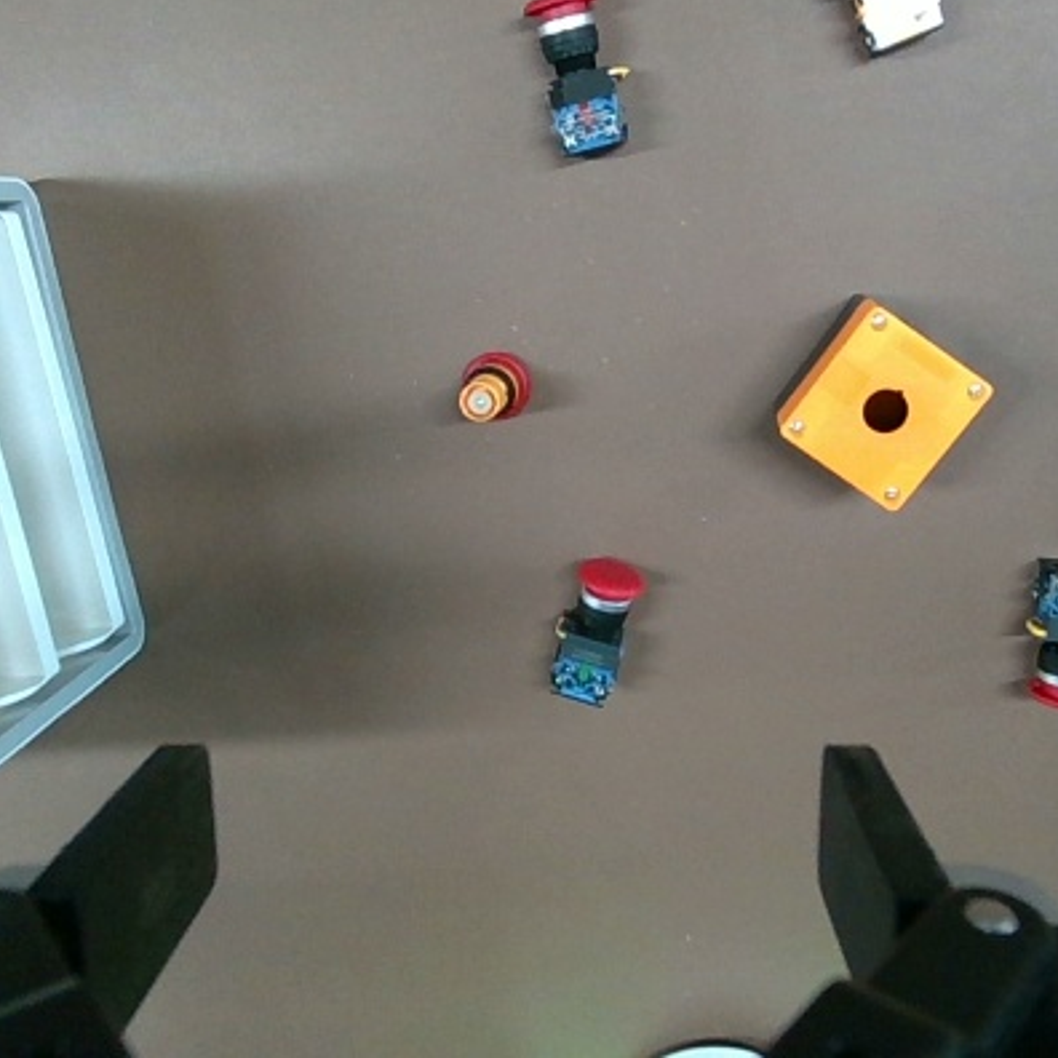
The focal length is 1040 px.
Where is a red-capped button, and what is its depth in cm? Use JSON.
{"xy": [610, 578], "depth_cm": 57.6}
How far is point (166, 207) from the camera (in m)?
0.572
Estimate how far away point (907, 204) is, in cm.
53.5
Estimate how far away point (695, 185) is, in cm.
54.3
